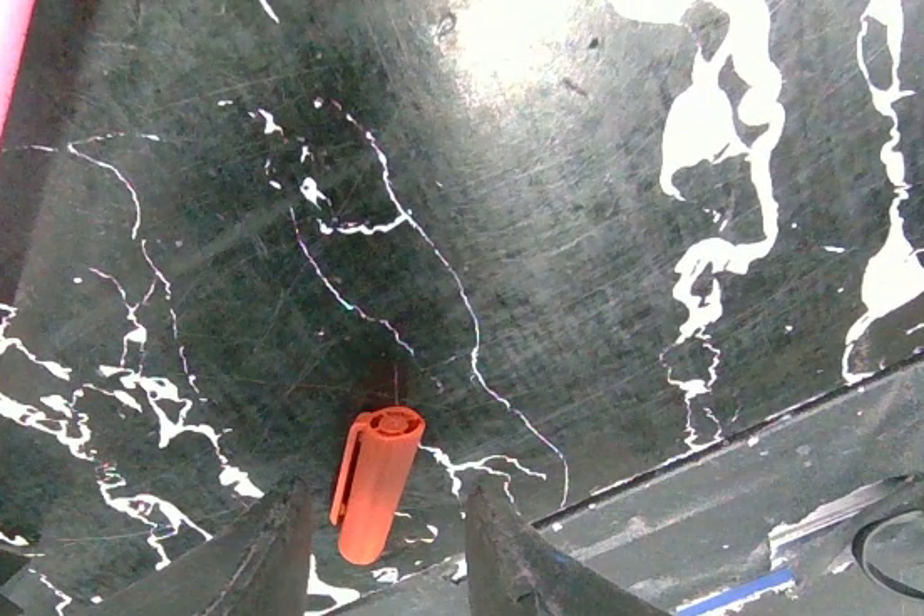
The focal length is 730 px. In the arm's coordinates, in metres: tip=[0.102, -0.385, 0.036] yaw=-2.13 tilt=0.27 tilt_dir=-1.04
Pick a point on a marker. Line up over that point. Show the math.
Marker: pixel (385, 434)
Where the gripper would land: (379, 470)
Error right in the picture ~ 0.002 m
Error up in the picture ~ 0.008 m
Picture right, in the arm's axes = (cos(yaw), sin(yaw)) = (cos(-2.13), sin(-2.13)) = (-0.531, -0.848)
Picture up, in the arm's axes = (-sin(yaw), cos(yaw)) = (0.848, -0.531)
Move = error right * picture right + error up * picture up = 0.002 * (-0.531, -0.848) + 0.008 * (0.848, -0.531) = (0.006, -0.006) m
New position = tip + move = (0.102, -0.385) + (0.006, -0.006) = (0.108, -0.391) m
Distance to move = sqrt(0.006**2 + (-0.006)**2) = 0.008 m
Lined up before the move (within 0.02 m)? 0.008 < 0.02, so yes
